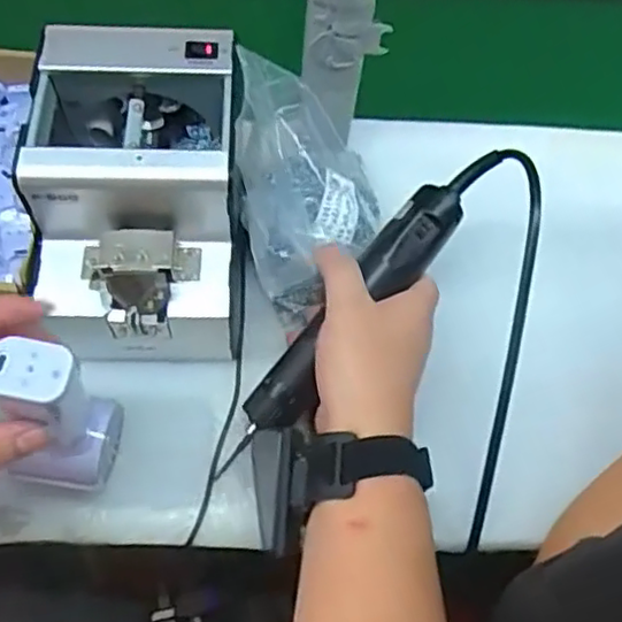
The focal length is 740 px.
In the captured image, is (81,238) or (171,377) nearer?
(81,238)

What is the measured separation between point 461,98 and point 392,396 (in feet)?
1.829

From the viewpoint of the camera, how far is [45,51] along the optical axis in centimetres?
44.4

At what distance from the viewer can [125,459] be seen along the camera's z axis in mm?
498

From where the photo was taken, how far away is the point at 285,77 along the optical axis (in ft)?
1.613

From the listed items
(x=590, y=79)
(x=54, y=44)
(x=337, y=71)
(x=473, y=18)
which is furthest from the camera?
(x=590, y=79)

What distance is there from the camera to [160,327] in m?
0.467

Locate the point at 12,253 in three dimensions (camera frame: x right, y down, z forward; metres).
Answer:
(-0.210, -0.041, 0.513)

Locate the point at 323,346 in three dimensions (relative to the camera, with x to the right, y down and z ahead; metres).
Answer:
(0.007, 0.020, 0.426)

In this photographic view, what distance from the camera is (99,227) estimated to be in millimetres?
456

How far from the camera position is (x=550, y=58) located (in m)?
0.814

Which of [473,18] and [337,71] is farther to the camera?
[473,18]

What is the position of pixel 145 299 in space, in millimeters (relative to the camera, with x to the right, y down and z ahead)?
(-102, -7, 452)

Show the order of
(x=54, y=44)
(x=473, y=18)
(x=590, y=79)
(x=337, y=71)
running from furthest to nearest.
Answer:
(x=590, y=79) → (x=473, y=18) → (x=337, y=71) → (x=54, y=44)

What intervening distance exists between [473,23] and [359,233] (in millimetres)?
372

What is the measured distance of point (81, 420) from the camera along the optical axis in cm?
43.8

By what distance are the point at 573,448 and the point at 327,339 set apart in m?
0.225

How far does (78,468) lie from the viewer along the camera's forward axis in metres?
0.449

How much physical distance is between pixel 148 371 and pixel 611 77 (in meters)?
0.649

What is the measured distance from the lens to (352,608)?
37.4cm

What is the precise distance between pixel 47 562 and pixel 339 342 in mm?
327

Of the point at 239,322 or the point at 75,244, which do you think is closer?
the point at 75,244

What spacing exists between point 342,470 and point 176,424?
6.27 inches
